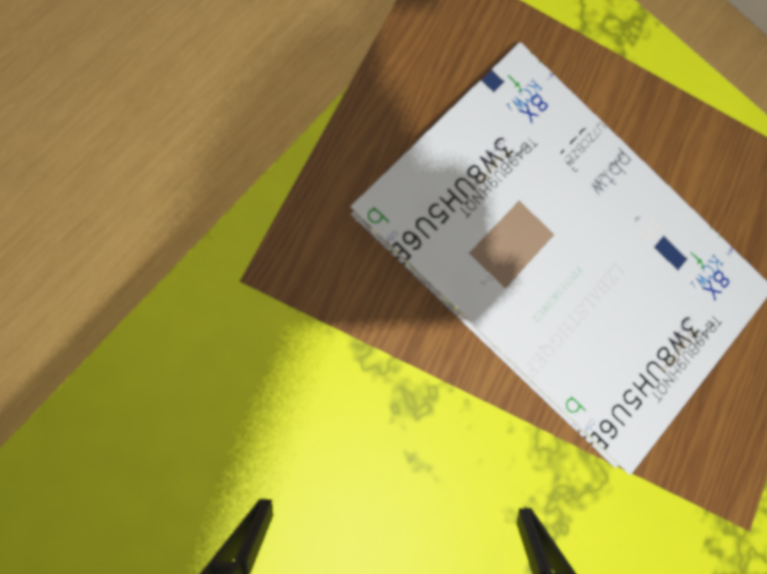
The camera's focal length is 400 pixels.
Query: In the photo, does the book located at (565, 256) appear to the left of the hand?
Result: no
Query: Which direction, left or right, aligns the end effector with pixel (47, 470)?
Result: left
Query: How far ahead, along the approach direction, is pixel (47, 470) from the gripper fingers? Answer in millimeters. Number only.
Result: 77
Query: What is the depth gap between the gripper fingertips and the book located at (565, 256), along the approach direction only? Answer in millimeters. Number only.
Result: 146
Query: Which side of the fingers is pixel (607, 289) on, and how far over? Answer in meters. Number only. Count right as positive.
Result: +0.130
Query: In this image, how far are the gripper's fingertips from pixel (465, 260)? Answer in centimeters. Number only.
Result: 15.3
